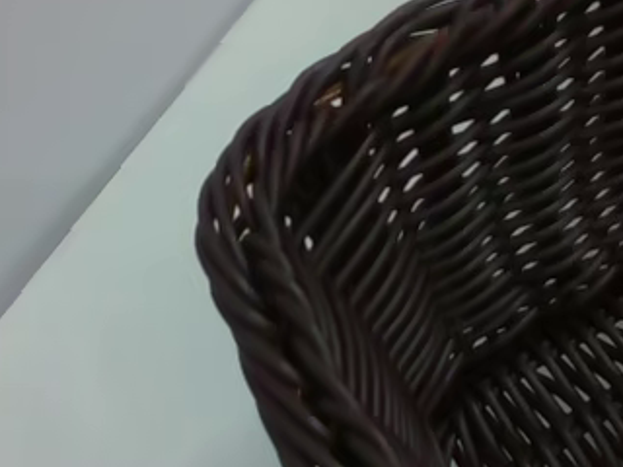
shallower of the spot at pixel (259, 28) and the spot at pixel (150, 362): spot at pixel (150, 362)
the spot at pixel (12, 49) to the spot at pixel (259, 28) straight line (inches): 5.3
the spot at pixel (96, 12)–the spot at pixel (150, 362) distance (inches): 5.2
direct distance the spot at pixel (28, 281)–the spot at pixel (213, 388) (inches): 3.9
